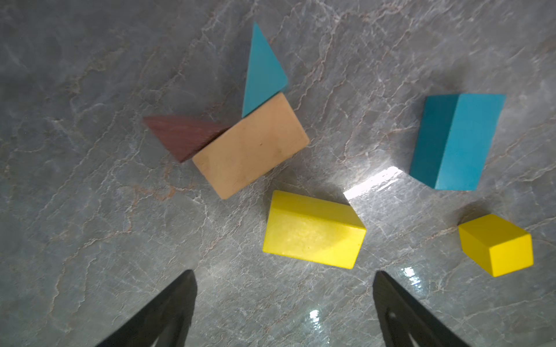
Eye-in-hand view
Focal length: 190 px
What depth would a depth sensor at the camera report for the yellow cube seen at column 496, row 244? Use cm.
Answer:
12.4 centimeters.
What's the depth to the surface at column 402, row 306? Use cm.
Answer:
7.0 centimeters.
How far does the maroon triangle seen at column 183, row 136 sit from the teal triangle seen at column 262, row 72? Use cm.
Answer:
4.9 centimeters.
